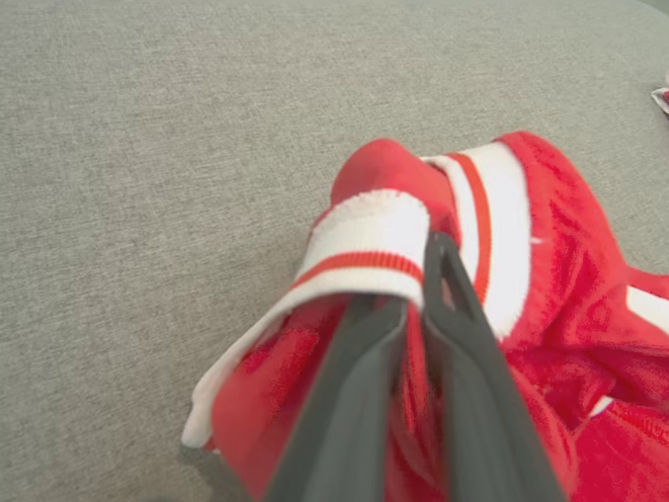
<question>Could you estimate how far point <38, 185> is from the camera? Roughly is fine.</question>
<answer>About 18 centimetres</answer>
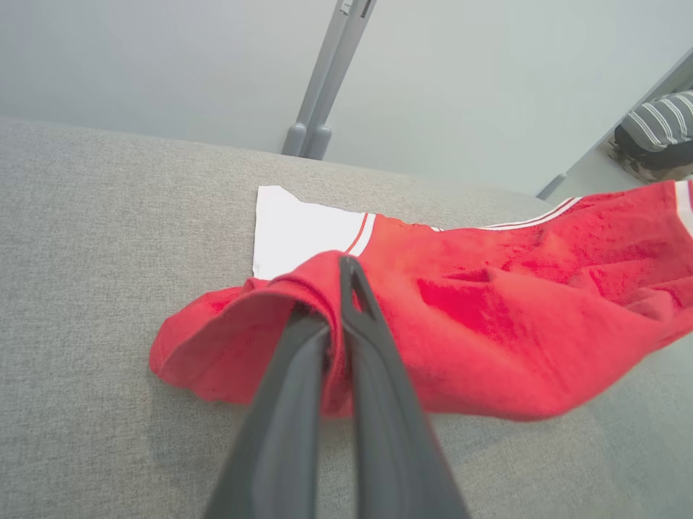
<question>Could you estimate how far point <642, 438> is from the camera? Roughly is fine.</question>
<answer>About 35 centimetres</answer>
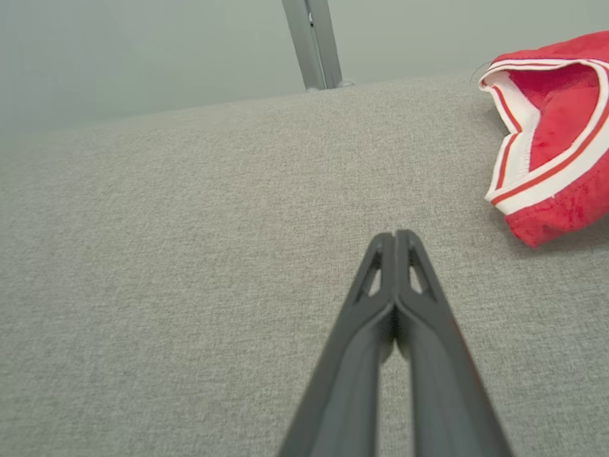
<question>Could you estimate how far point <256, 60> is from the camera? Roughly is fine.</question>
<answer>About 69 centimetres</answer>
